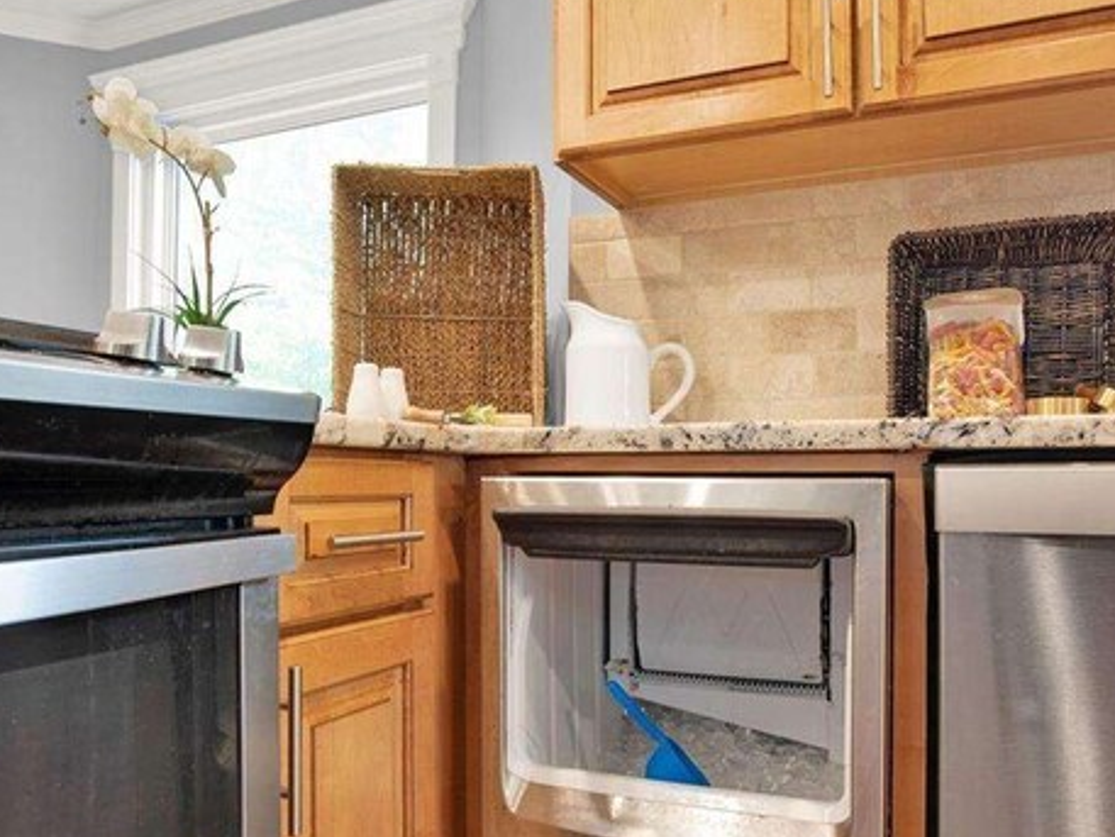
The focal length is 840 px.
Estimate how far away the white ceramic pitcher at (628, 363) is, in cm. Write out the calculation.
Edges: (563, 366), (696, 367)
Actual size ≈ 24.3 cm
Apparent size = √((696 − 563)² + (367 − 366)²) = 133 px
Depth = focal length × actual size / apparent size = 840 × 24.3 / 133 = 153.5 cm
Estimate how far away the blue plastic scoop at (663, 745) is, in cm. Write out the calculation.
Edges: (606, 677), (708, 786)
Actual size ≈ 23.0 cm
Apparent size = √((708 − 606)² + (786 − 677)²) = 149 px
Depth = focal length × actual size / apparent size = 840 × 23.0 / 149 = 129.7 cm
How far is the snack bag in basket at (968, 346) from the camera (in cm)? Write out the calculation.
Edges: (974, 290), (974, 418)
Actual size ≈ 21.4 cm
Apparent size = 418 − 290 = 128 px
Depth = focal length × actual size / apparent size = 840 × 21.4 / 128 = 140.4 cm
